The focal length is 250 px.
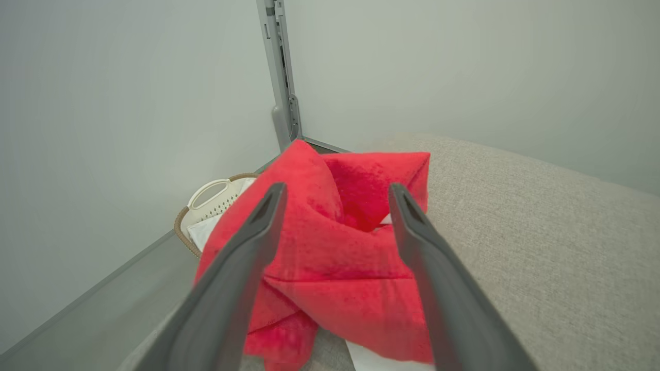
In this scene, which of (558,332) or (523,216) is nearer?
(558,332)

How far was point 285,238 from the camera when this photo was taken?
0.123 meters

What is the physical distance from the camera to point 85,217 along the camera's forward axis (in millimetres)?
445

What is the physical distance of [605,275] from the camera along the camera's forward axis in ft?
0.594

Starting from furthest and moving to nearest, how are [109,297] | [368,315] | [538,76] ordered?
[109,297]
[538,76]
[368,315]

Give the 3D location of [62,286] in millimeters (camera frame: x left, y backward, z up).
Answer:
(508, -444, -208)

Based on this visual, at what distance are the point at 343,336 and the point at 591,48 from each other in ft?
1.977

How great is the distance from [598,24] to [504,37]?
0.455 feet

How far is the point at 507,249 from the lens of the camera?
0.208 metres

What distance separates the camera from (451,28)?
508 millimetres

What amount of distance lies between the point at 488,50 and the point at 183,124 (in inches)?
25.71

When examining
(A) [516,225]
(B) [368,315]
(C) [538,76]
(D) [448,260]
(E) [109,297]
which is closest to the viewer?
(D) [448,260]

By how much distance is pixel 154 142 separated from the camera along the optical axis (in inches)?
19.83

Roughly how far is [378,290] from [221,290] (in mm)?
80

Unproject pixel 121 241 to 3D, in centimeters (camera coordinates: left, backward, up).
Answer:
(43.8, -51.2, -13.6)

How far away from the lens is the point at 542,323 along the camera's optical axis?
161mm

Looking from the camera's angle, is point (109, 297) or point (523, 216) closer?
point (523, 216)

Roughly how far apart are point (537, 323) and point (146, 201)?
0.647 m

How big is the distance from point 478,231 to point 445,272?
0.190 metres

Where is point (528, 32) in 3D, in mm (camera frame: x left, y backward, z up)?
(-363, -443, 265)

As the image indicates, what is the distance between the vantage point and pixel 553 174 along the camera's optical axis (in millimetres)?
285

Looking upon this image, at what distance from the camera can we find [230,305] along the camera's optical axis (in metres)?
0.061

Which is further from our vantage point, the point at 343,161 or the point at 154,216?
the point at 154,216
